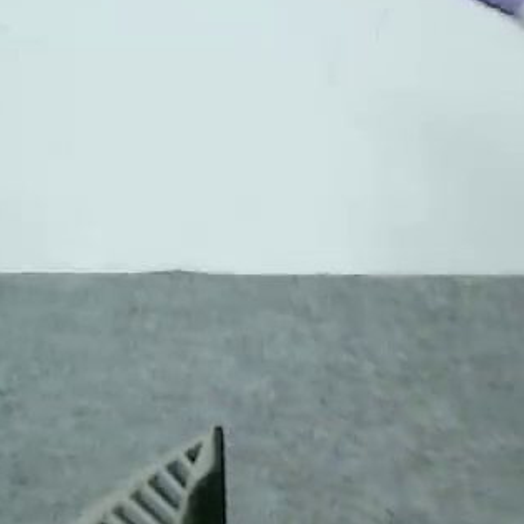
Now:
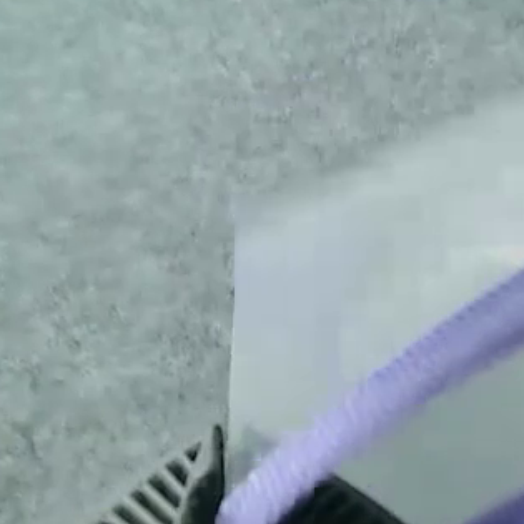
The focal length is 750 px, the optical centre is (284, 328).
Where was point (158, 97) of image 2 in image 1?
[298, 369]
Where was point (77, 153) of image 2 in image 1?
[229, 401]
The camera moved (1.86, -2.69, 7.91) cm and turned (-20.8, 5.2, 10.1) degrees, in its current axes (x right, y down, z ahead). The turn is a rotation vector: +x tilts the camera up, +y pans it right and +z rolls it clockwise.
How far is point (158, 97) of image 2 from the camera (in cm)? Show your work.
In image 1: (298, 369)
Lens distortion: small
With the camera's turn undone = (298, 369) rotated by (20.8, -5.2, -10.1) degrees = (211, 93)
Parallax in x = 211 − 158 = 53 px
Pixels from centre = 211 − 284 = -73 px
Depth = (focal length × move right − pixels from centre × move ahead) ÷ parallax = (750 × 1.86 − (-73) × 7.91) ÷ 53 = (1395 − (-577.43)) ÷ 53 = 1972.43 ÷ 53 = 37.2 cm
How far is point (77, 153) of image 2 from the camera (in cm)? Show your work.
In image 1: (229, 401)
Lens distortion: small
With the camera's turn undone = (229, 401) rotated by (20.8, -5.2, -10.1) degrees = (146, 140)
Parallax in x = 146 − 77 = 69 px
Pixels from centre = 146 − 284 = -138 px
Depth = (focal length × move right − pixels from centre × move ahead) ÷ parallax = (750 × 1.86 − (-138) × 7.91) ÷ 69 = (1395 − (-1091.58)) ÷ 69 = 2486.58 ÷ 69 = 36.0 cm
